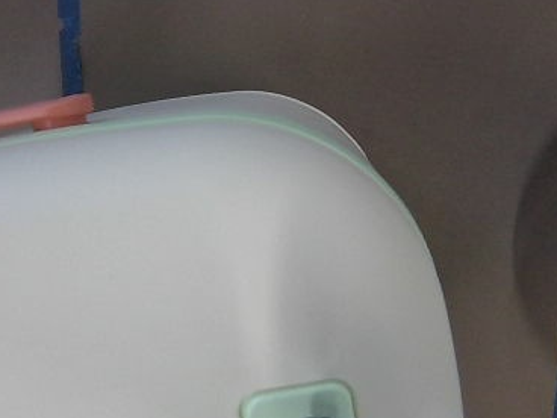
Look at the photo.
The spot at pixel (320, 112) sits twelve inches from the camera.
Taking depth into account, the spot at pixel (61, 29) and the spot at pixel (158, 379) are eight inches apart.
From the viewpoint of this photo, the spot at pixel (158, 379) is six inches away.
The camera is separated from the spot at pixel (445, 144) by thirteen inches.
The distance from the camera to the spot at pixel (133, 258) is six inches.
